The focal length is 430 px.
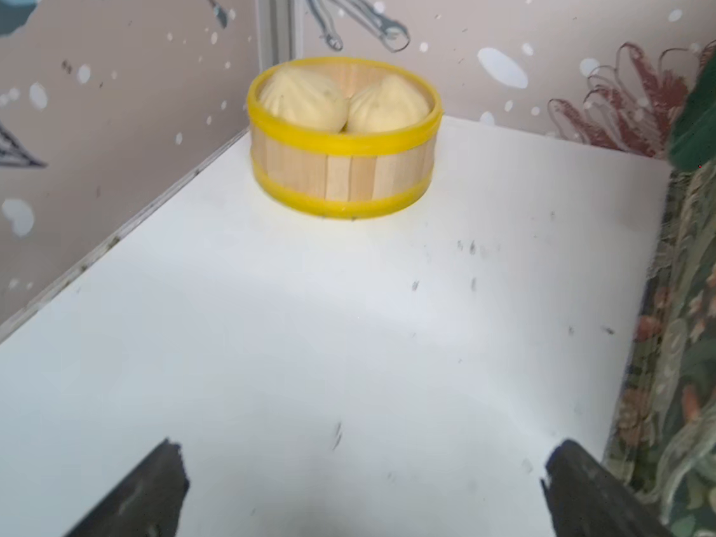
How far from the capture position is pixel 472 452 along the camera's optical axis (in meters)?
0.209

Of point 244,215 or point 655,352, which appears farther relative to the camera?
point 244,215

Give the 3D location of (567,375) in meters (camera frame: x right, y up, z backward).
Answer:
(0.116, -0.054, -0.243)

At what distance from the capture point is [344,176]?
30.8 cm

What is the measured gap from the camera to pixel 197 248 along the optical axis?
298 mm

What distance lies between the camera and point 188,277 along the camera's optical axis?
0.278 m

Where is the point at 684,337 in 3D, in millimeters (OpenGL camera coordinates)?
(136, -26, -180)

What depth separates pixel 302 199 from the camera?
0.327 metres

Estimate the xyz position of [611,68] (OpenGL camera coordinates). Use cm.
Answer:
(27.5, 20.3, -43.9)

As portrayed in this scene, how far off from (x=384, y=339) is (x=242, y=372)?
0.263ft

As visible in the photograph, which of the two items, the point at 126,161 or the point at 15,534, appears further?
the point at 126,161

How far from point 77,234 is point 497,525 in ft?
1.102

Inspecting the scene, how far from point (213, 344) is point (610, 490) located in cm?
20.8

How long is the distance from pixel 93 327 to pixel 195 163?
0.243m

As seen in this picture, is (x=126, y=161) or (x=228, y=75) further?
(x=228, y=75)

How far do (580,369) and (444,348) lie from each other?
7.7 cm

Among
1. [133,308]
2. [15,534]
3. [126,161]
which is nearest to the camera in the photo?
[15,534]

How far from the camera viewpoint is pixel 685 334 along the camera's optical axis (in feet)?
0.589

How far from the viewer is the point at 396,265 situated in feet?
0.979

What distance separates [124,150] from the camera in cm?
35.3

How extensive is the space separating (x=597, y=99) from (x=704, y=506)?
42.4 cm

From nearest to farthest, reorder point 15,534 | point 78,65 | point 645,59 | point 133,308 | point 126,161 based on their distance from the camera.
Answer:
point 15,534
point 133,308
point 78,65
point 126,161
point 645,59

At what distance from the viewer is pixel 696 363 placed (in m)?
0.158
